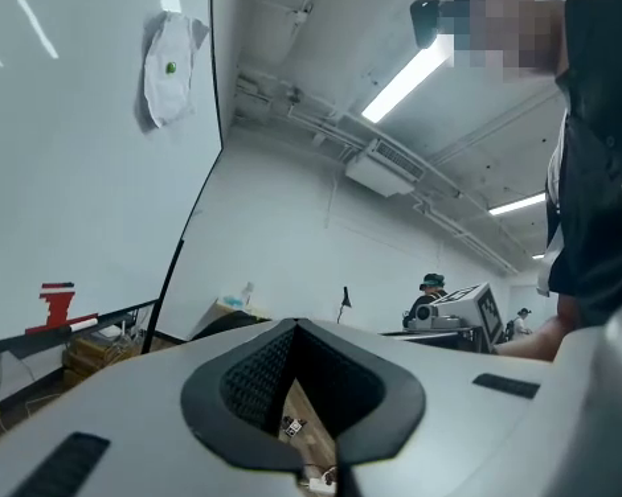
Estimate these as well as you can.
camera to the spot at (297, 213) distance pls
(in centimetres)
Looks like 269.2 centimetres.

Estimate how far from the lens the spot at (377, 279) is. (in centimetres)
Around 310.5 centimetres.

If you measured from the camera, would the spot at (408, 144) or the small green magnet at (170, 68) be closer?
the small green magnet at (170, 68)

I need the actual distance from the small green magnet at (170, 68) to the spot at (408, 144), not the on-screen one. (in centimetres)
Estimated: 297.6 centimetres.

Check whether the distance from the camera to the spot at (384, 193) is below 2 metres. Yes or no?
no

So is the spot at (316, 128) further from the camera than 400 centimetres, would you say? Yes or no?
no

